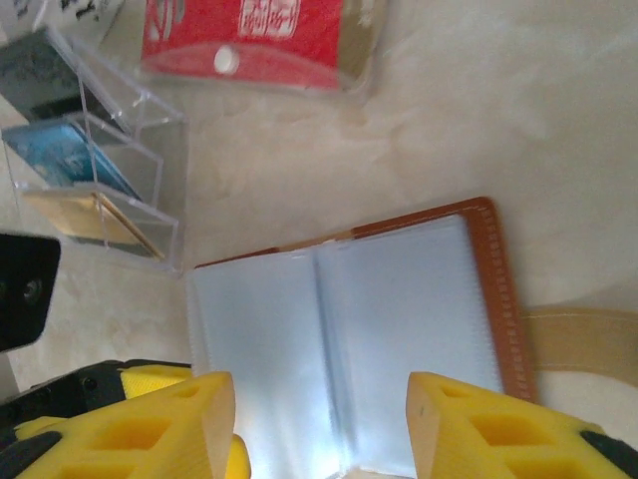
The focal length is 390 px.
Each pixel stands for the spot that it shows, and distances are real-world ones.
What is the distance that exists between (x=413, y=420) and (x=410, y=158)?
0.103m

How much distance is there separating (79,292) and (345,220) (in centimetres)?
24.4

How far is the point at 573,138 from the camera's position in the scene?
12.8 cm

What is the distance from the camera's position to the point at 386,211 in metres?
0.164

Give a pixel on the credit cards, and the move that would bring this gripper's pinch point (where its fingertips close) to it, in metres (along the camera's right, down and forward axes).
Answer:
[71, 165], offset (-0.141, -0.080, 0.127)

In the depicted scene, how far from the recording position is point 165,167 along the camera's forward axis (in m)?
0.235

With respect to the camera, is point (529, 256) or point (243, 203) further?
point (243, 203)

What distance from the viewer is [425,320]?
0.481 ft

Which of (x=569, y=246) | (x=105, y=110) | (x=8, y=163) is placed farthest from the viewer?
(x=8, y=163)

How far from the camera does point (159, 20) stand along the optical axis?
230mm

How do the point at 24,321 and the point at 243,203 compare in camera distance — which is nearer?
the point at 24,321

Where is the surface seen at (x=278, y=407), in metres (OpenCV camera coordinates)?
(-0.017, 0.070, 0.166)

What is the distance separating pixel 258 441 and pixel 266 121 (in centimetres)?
15.0

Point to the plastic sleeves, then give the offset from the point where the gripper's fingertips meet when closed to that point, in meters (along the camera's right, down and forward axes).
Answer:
(399,310), offset (0.030, -0.009, 0.059)

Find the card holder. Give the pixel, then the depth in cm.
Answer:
(500, 299), 13.3 cm

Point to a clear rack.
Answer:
(160, 149)

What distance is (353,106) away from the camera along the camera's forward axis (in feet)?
0.563

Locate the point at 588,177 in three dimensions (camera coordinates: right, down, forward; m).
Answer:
(0.087, -0.022, 0.126)

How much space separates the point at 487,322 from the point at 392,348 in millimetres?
38

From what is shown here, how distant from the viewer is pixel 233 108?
21.1 centimetres

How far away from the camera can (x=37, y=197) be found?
0.235 metres
